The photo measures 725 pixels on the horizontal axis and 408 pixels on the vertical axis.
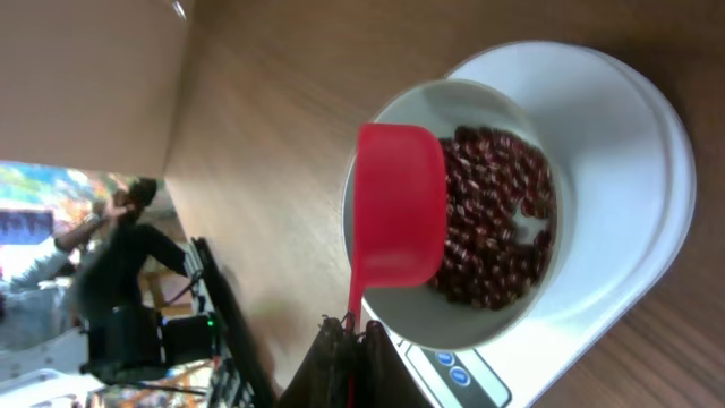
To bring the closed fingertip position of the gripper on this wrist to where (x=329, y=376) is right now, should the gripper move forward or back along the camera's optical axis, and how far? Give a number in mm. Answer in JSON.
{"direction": "back", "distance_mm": 31}

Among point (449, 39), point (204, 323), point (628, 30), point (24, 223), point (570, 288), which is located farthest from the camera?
point (24, 223)

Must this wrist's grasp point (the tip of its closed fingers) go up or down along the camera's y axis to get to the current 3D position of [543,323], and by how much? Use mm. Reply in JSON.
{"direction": "down", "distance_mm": 25}

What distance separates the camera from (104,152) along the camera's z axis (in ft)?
2.73

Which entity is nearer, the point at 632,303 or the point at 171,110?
the point at 632,303

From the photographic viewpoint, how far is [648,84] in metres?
0.16

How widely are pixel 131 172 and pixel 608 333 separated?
3.243 feet

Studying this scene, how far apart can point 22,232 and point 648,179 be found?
8.908ft

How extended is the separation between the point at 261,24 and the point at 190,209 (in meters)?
0.39

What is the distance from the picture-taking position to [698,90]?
16.1 centimetres

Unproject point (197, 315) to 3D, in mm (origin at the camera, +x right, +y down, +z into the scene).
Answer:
(-227, 157, 513)

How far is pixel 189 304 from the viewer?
58.2 cm

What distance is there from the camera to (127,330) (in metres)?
0.43

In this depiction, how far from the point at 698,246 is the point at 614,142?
0.203 feet

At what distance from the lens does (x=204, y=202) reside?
0.66 meters

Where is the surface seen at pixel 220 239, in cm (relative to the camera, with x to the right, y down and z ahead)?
(-22.4, 5.8, 59.1)

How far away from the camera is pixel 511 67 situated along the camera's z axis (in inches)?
7.33

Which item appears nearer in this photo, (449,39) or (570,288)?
(570,288)

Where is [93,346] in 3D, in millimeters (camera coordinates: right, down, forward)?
(-305, 164, 417)

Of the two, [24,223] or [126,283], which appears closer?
[126,283]

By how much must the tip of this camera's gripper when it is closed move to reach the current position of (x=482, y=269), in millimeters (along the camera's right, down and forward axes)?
(62, -2, 89)

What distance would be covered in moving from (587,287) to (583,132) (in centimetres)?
6.7

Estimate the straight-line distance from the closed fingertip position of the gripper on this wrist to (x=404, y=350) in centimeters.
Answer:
18.7

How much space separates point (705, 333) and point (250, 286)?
456mm

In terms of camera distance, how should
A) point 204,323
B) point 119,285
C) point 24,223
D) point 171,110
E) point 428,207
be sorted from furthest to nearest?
point 24,223 > point 119,285 > point 171,110 > point 204,323 > point 428,207

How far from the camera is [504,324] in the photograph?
144 mm

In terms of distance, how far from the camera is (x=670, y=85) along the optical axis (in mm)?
168
